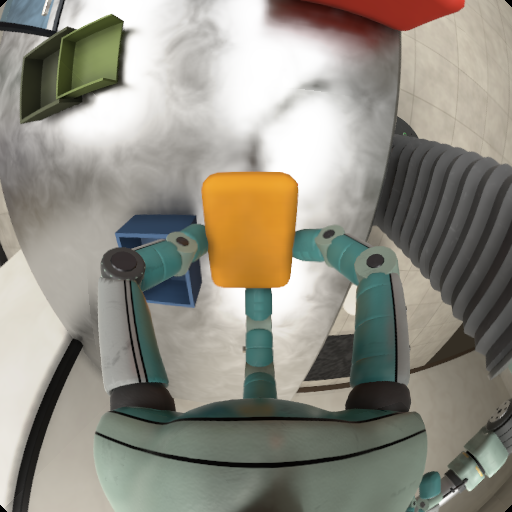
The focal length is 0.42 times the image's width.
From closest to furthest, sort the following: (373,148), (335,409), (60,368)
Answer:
(373,148) → (60,368) → (335,409)

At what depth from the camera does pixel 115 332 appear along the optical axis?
0.049 m

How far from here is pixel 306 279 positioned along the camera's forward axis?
1.053 ft

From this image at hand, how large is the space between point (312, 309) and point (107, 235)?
1.180 feet

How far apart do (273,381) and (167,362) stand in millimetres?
479

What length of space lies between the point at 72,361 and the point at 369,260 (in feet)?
2.411

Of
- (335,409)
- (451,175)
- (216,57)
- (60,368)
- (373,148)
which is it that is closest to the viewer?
(216,57)

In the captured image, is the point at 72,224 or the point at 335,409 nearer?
the point at 72,224

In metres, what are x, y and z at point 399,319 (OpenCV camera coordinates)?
(0.042, 0.019, 0.052)

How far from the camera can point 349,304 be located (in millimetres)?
1153

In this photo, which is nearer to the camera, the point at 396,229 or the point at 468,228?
the point at 468,228

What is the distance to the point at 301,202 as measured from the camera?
255 mm

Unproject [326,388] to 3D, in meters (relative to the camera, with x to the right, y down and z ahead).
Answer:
(0.957, 1.798, 2.432)

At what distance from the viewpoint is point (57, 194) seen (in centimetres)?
23.2

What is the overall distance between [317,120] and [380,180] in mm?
112

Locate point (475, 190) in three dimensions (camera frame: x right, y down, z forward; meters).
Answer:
(0.369, -0.110, 0.214)

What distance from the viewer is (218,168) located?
9.13 inches

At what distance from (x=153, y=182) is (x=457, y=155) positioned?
1.779ft

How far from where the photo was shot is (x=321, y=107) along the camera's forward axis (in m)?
0.191

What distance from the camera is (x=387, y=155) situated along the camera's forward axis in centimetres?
21.6

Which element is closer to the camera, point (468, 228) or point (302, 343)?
point (468, 228)

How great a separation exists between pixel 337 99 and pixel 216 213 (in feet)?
0.675

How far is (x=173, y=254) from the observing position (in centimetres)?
9.0
